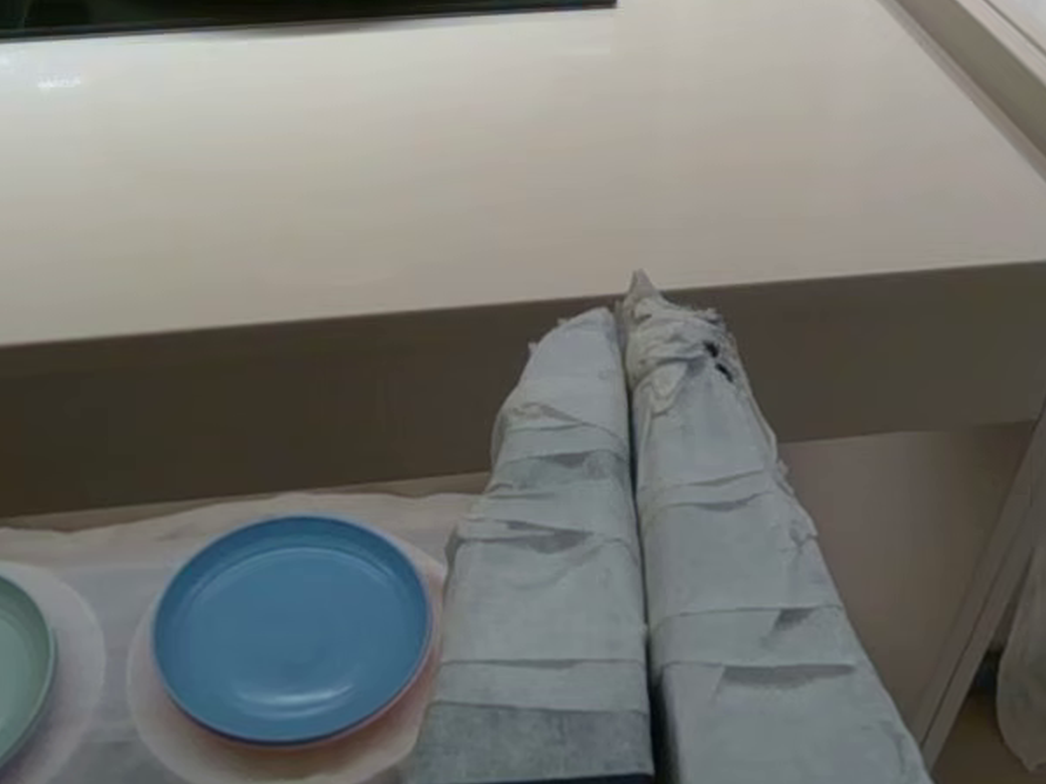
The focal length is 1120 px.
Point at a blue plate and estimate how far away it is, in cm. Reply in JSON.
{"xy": [297, 608], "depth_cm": 83.2}
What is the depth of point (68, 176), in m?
0.50
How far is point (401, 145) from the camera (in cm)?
52.6
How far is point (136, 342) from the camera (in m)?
0.42
